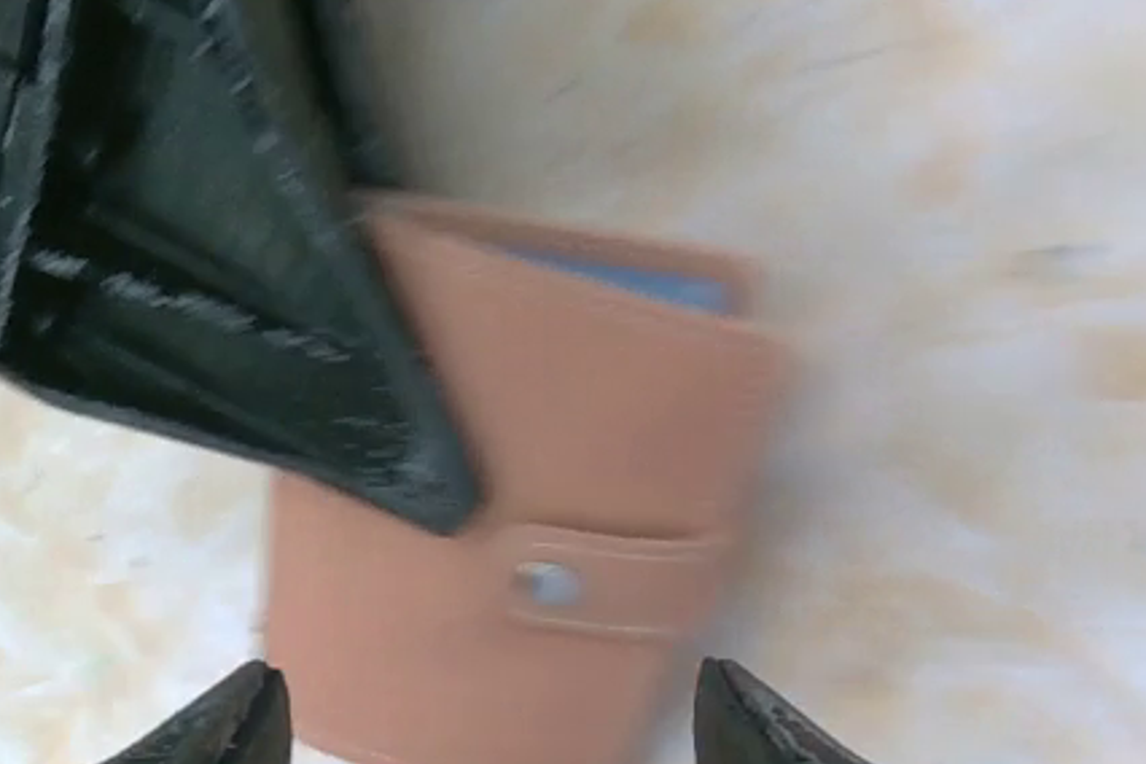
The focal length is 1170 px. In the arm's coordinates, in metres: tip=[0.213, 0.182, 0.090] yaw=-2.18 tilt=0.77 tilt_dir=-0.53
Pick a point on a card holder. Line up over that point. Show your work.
Card holder: pixel (477, 646)
Where the gripper would land: (521, 608)
Gap right in the image ≈ -0.008 m
Gap up in the image ≈ -0.008 m
Image right, in the arm's axes = (cos(yaw), sin(yaw)) = (cos(-2.18), sin(-2.18)) = (-0.572, -0.820)
Image up, in the arm's axes = (-sin(yaw), cos(yaw)) = (0.820, -0.572)
Move = gap right × image right + gap up × image up = -0.008 × (-0.572, -0.820) + (-0.008) × (0.820, -0.572) = (-0.002, 0.011) m
Target = tip + move = (0.213, 0.182) + (-0.002, 0.011) = (0.211, 0.193) m
Length of the move = √((-0.002)² + 0.011²) = 0.011 m
Lined up before moving (within 0.02 m)? 0.011 < 0.02, so yes
